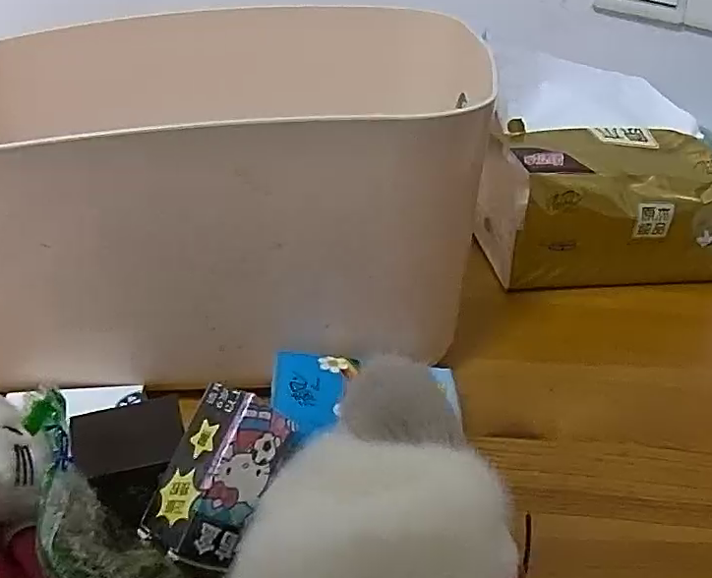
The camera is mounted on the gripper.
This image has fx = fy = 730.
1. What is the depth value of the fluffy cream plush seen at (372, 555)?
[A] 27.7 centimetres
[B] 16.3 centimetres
[B]
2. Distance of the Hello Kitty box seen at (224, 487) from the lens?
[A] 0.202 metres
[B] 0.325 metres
[A]
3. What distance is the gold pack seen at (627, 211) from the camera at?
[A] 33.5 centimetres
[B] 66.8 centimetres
[A]
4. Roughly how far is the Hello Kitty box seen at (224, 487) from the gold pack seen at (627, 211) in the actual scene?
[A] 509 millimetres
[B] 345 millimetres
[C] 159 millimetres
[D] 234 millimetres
[D]
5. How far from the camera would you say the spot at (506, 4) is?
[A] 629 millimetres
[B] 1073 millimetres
[A]
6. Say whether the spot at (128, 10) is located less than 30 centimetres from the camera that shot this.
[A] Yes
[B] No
[B]
